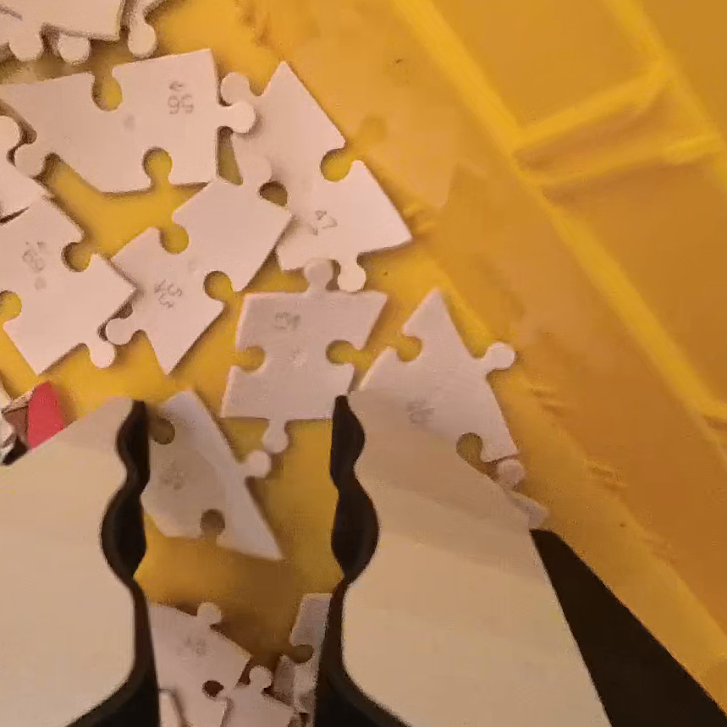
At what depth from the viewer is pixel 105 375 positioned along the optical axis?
13.6cm

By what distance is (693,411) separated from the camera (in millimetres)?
110

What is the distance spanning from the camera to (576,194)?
0.312 feet

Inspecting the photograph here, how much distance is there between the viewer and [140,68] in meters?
0.13

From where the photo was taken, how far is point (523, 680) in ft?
0.24

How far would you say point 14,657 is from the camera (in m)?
0.07

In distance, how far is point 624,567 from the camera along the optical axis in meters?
0.17
